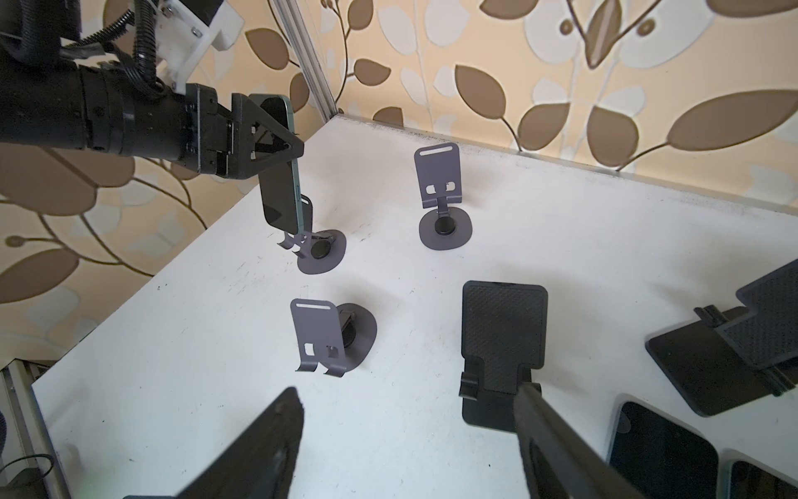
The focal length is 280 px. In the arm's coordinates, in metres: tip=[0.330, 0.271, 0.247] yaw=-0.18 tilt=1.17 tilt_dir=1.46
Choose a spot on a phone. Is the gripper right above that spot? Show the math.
Phone: at (278, 179)
Going straight down, the gripper lands at: (448, 459)
Gap right in the image ≈ -0.166 m
Gap up in the image ≈ 0.243 m
Image right, in the arm's axes = (cos(yaw), sin(yaw)) = (cos(-0.18), sin(-0.18)) = (0.984, -0.179)
Image up, in the arm's axes = (-sin(yaw), cos(yaw)) = (0.179, 0.984)
Move = gap right × image right + gap up × image up = -0.166 × (0.984, -0.179) + 0.243 × (0.179, 0.984) = (-0.120, 0.269) m
Goal = tip + move = (0.330, 0.271) + (-0.120, 0.269) = (0.210, 0.540) m
Length of the move = √((-0.120)² + 0.269²) = 0.295 m
Lined up (within 0.02 m)? 0.295 ≥ 0.02, so no
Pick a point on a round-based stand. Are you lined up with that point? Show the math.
Round-based stand: at (442, 241)
Going straight down, the gripper lands at: (448, 459)
Gap right in the image ≈ 0.016 m, ignoring height (the point only appears left of the landing spot because of the viewpoint)
Gap up in the image ≈ 0.251 m
Image right, in the arm's axes = (cos(yaw), sin(yaw)) = (cos(-0.18), sin(-0.18)) = (0.984, -0.179)
Image up, in the arm's axes = (-sin(yaw), cos(yaw)) = (0.179, 0.984)
Move = gap right × image right + gap up × image up = 0.016 × (0.984, -0.179) + 0.251 × (0.179, 0.984) = (0.061, 0.244) m
Goal = tip + move = (0.330, 0.271) + (0.061, 0.244) = (0.391, 0.515) m
Length of the move = √(0.061² + 0.244²) = 0.252 m
Lined up (within 0.02 m)? 0.252 ≥ 0.02, so no
